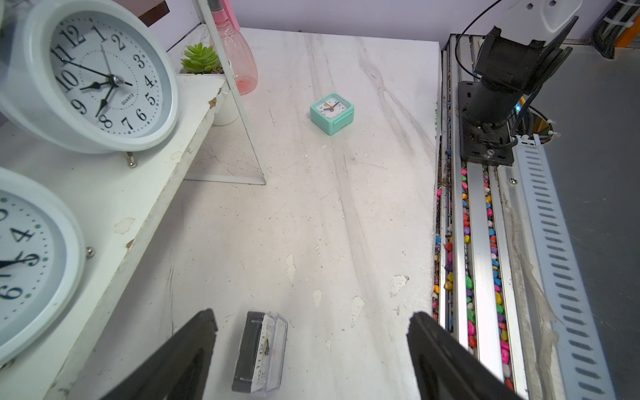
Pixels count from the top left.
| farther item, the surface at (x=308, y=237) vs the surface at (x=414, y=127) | The surface at (x=414, y=127). |
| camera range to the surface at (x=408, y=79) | 49.0 cm. |
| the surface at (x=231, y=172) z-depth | 37.9 cm. |
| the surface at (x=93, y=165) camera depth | 17.2 cm. |
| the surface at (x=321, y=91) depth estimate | 48.8 cm. |
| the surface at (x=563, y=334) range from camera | 22.9 cm. |
